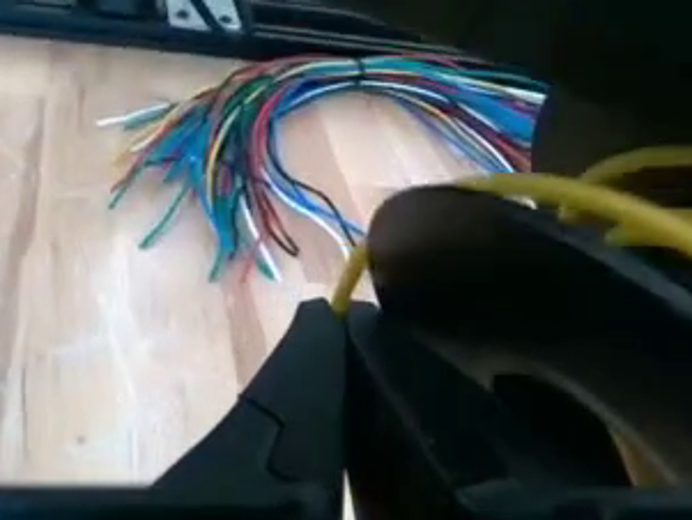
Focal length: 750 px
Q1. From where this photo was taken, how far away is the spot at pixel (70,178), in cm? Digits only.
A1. 37.1

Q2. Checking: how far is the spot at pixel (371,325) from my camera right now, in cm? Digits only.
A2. 9.6

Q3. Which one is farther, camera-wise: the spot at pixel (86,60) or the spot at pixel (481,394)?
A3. spot at pixel (86,60)

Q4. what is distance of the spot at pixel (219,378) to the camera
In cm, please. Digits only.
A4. 30.9

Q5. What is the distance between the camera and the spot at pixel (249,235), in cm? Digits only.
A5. 37.2

